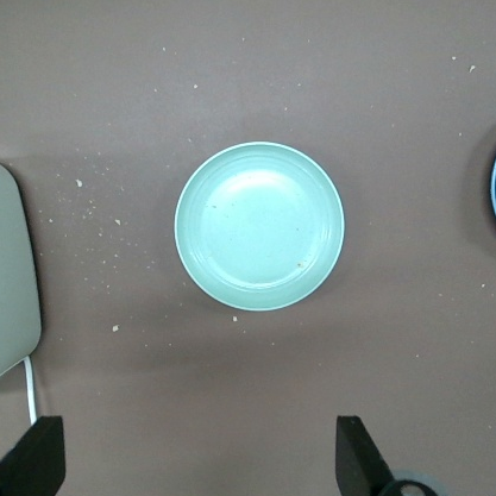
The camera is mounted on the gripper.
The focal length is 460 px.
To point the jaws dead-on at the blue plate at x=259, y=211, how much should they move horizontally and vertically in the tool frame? 44 millimetres right, 76 millimetres up.
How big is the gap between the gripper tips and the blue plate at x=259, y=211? 403 millimetres.
